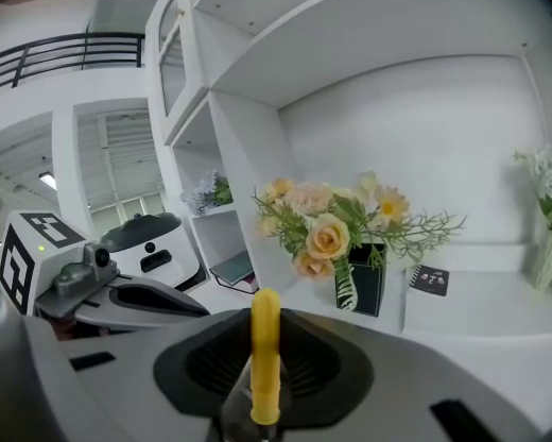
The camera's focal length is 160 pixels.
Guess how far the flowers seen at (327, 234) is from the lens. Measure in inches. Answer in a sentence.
The camera is separated from the flowers seen at (327, 234) by 5.4 in.
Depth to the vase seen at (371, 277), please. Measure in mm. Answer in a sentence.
The vase seen at (371, 277) appears at a camera distance of 247 mm.
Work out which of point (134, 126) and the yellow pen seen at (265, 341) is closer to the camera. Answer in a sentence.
Between point (134, 126) and the yellow pen seen at (265, 341), the lens is nearest to the yellow pen seen at (265, 341).
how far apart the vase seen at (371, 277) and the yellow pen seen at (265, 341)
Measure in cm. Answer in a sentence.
The distance of the vase seen at (371, 277) from the yellow pen seen at (265, 341) is about 23.1 cm.
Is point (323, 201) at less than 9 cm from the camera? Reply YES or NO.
NO
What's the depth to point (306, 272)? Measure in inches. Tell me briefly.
Measured from the camera, point (306, 272) is 6.4 in away.
